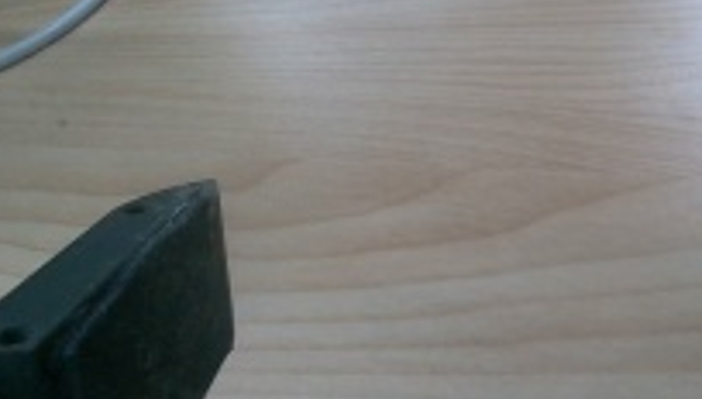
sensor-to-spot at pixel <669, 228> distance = 17.0 centimeters.
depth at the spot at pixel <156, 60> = 28.1 centimeters.
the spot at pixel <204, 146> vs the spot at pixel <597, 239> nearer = The spot at pixel <597, 239>.
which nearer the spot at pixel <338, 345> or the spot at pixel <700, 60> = The spot at pixel <338, 345>.
